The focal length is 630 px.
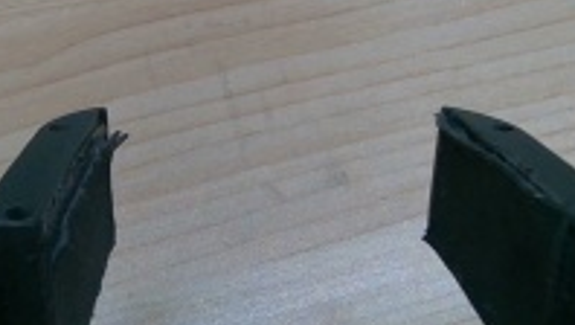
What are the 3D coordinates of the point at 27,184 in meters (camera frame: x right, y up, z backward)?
(-0.032, -0.003, -0.074)

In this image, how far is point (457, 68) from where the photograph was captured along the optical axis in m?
0.178

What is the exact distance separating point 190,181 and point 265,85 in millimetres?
35

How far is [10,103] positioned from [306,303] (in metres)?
0.091

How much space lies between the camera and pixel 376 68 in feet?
0.574

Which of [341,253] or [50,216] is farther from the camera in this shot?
[341,253]

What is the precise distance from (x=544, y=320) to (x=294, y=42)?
4.49 inches

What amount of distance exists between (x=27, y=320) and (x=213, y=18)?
123 millimetres

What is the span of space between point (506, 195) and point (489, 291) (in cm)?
1.5

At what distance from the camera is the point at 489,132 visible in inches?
3.66

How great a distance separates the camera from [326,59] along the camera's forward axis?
175mm

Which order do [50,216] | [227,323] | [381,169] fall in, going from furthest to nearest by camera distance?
[381,169], [227,323], [50,216]

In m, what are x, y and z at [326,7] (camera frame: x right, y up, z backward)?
(0.011, 0.045, -0.183)

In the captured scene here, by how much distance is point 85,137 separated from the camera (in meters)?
0.088

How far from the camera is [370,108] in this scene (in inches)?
6.63

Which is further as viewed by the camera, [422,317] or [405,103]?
[405,103]

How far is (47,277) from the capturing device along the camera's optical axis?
2.71 inches

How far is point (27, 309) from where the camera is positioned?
0.069 metres

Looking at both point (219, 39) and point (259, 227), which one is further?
point (219, 39)

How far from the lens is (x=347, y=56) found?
0.577ft

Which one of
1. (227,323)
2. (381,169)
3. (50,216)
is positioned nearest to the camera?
(50,216)

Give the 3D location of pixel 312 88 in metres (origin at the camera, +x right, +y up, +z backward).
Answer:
(0.006, 0.020, -0.170)

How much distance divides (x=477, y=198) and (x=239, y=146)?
0.257 feet
